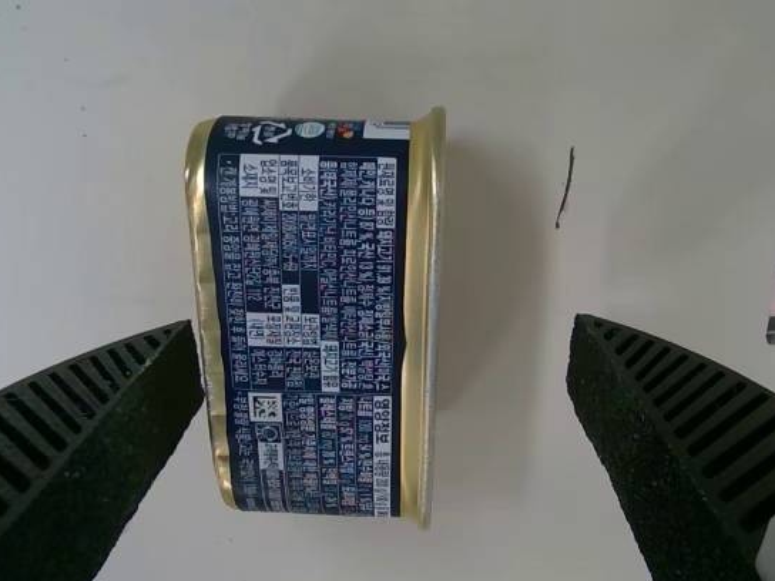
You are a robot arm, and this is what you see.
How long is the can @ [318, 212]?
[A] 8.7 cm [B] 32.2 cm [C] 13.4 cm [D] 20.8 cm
A

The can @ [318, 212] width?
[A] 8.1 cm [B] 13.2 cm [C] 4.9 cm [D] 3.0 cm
C

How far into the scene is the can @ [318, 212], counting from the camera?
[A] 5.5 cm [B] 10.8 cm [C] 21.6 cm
B

